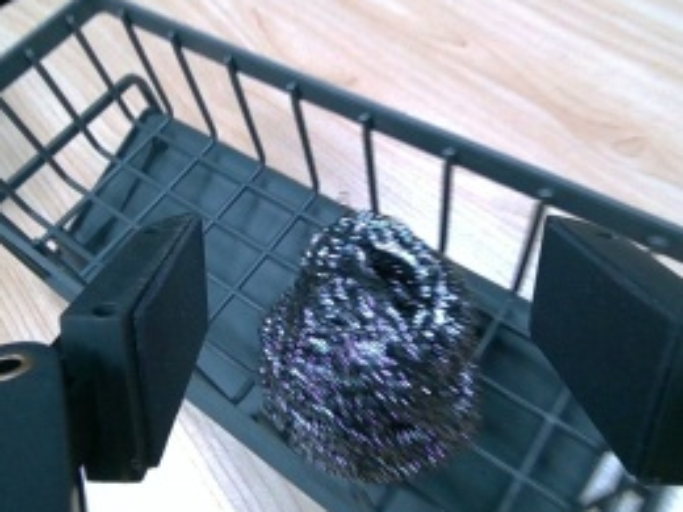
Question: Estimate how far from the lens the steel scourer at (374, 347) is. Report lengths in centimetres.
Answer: 13.2

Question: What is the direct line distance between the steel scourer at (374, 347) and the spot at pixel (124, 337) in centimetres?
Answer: 7.2

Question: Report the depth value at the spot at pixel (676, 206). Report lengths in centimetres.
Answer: 25.0

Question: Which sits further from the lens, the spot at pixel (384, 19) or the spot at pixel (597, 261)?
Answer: spot at pixel (384, 19)

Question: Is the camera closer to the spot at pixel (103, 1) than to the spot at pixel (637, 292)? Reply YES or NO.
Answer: NO.

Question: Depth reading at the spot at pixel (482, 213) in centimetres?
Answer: 26.0

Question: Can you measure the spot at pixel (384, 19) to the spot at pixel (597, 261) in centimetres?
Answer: 28.6

